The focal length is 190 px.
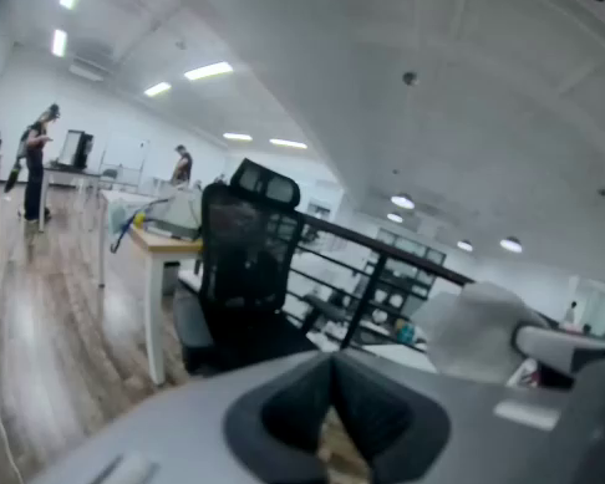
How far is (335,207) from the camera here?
226.13 inches

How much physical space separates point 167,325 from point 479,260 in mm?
8927

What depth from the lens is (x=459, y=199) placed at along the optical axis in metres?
4.064

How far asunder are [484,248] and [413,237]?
9.404 ft

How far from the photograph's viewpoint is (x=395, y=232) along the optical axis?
647.1cm

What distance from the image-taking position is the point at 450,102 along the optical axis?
6.117 ft

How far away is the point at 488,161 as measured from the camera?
7.816 ft

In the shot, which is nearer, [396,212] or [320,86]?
[320,86]

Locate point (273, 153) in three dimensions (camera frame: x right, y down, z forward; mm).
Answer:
(-1030, -3006, 6145)

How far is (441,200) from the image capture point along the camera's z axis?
4.605 m

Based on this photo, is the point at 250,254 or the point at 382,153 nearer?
the point at 250,254

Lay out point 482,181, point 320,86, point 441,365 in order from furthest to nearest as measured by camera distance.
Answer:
point 482,181 → point 320,86 → point 441,365

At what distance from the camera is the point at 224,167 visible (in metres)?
6.323

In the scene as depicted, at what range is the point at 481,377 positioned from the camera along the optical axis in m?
0.093

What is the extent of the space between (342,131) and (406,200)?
98.37 inches

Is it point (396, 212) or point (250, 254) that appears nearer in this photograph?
point (250, 254)

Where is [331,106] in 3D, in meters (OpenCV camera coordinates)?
(0.364, -1.949, 2.363)

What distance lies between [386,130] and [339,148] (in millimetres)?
1009

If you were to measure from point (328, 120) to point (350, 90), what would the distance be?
57.1 cm

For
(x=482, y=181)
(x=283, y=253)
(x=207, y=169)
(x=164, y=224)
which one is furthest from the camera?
(x=207, y=169)

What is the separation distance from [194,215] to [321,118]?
2.392 meters

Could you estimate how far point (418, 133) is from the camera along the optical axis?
110.56 inches

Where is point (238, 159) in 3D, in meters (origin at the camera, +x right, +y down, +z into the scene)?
(-2.311, -2.934, 6.402)
